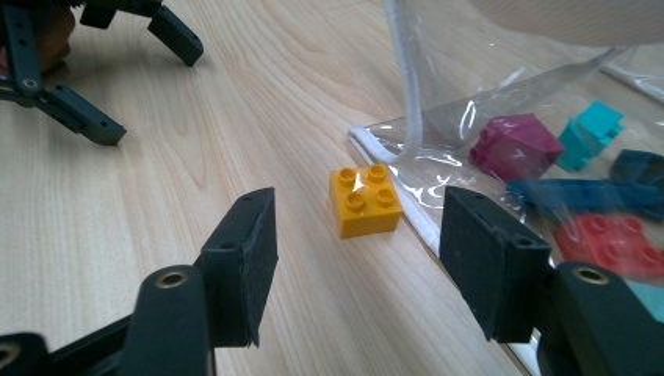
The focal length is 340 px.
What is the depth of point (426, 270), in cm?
17.2
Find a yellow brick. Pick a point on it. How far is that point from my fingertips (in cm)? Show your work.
Where the fingertips would meet: pixel (358, 214), depth ≈ 11.2 cm
Yellow brick: pixel (362, 193), depth ≈ 17.6 cm
Forward = object depth − fingertip depth = 17.6 − 11.2 = 6.4 cm
Right of the fingertips ≈ 0.7 cm
Down from the fingertips ≈ -0.6 cm
Total distance = √(forward² + right² + down²) = √(6.4² + 0.7² + (-0.6)²) = 6.5 cm
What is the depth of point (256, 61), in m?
0.28
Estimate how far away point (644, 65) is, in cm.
28.9
